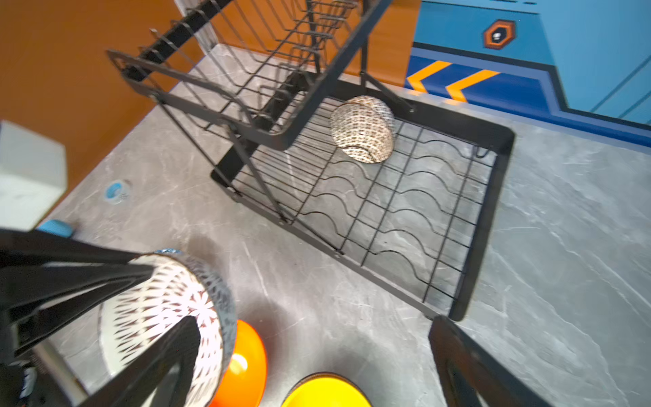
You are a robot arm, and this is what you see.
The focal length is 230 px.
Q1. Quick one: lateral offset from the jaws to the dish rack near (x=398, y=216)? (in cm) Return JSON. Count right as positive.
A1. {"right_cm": 12.9}

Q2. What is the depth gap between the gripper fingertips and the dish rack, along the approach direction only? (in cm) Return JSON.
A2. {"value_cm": 26.0}

